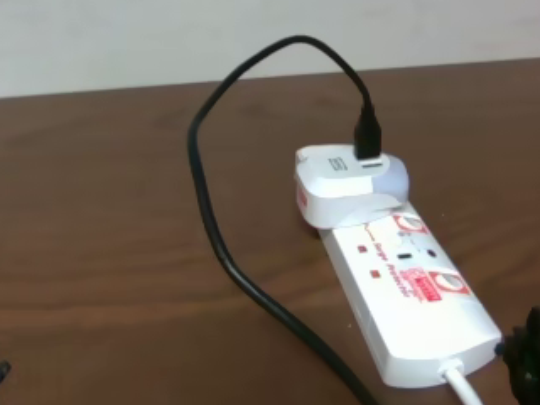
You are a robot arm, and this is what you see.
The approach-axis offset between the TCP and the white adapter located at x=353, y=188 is 23.6 centimetres.
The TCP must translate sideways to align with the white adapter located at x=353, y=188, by 7.6 centimetres right.
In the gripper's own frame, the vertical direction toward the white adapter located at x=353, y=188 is down.
